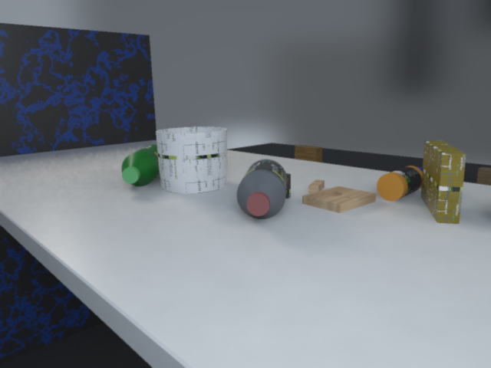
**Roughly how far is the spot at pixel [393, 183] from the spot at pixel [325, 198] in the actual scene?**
11.7 cm.

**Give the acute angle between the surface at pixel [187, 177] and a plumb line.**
2 degrees.

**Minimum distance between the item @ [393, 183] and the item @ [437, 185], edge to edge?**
0.7 cm.

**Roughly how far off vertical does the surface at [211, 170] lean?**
2 degrees.

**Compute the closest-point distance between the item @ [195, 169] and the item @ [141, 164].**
0.9 cm.

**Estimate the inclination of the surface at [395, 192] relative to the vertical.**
0 degrees.

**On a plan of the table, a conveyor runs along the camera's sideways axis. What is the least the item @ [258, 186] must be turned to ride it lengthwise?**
83 degrees.

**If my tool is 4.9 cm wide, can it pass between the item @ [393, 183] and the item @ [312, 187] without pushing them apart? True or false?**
True.

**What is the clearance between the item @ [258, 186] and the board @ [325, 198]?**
2.9 cm.

